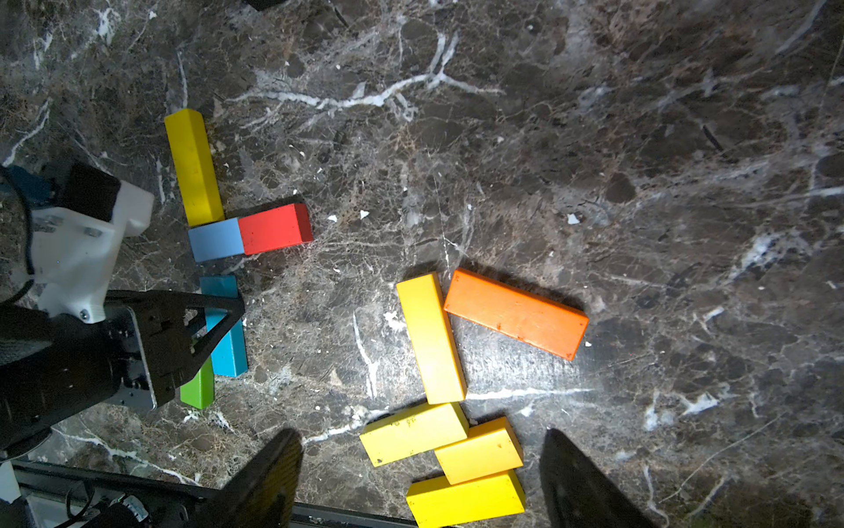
the green block at x=198, y=393 lateral offset from the gripper axis ... 0.220 m to the left
lateral correction for the orange block at x=517, y=313 ... 0.064 m to the right
the orange block at x=517, y=313 axial distance ahead of gripper ... 0.100 m
